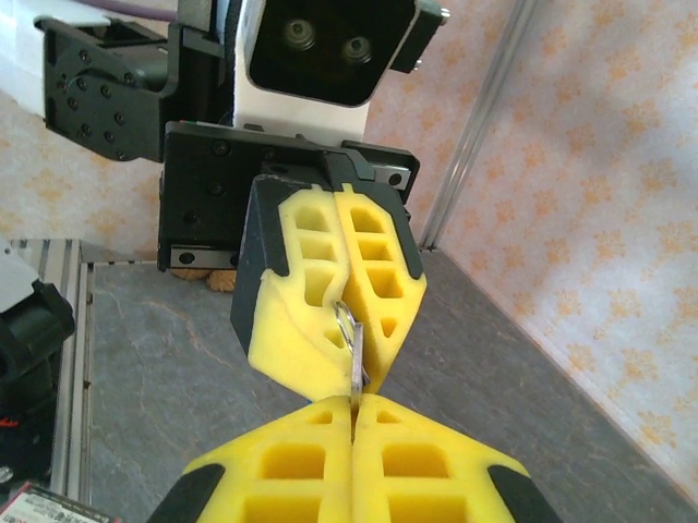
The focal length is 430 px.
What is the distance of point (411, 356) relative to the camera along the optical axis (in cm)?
67.6

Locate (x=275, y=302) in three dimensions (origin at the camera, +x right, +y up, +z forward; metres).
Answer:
(-0.021, -0.012, 0.113)

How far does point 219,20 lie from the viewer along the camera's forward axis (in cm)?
20.2

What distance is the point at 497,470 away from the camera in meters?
0.06

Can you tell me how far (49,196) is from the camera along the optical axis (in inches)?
25.28

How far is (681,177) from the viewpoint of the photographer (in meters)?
0.60

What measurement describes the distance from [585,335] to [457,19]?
594 mm

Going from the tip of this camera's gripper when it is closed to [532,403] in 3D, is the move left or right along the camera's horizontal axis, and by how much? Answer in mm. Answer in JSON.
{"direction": "right", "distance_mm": 278}

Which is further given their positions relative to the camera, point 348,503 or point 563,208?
point 563,208

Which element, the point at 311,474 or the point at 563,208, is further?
the point at 563,208

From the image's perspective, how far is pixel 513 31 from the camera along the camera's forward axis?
791 mm

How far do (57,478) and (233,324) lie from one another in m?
0.40

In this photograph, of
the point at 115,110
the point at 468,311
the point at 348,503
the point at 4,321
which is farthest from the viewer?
the point at 468,311

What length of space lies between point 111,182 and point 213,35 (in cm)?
55.6

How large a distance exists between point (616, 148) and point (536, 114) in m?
0.17

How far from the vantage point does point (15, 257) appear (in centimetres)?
37.7

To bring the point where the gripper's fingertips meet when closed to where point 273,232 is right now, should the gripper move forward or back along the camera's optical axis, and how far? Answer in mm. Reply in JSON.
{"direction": "forward", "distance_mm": 30}

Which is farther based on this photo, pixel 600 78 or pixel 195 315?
pixel 600 78

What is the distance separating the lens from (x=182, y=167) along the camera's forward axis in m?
0.14

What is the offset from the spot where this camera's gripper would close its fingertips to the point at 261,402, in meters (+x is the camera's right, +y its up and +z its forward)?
(-0.116, -0.147, 0.441)

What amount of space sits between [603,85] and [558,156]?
5.04 inches

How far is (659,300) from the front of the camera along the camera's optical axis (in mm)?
625

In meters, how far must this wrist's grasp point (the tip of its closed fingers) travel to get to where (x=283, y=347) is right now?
0.03

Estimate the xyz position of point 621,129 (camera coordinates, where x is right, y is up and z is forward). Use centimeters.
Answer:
(42.1, 20.3, 66.4)

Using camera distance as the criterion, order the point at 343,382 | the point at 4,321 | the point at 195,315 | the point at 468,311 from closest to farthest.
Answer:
the point at 343,382
the point at 4,321
the point at 195,315
the point at 468,311

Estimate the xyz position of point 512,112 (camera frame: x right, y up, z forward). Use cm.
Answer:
(31.4, 28.8, 83.9)

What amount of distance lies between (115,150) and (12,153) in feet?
1.66
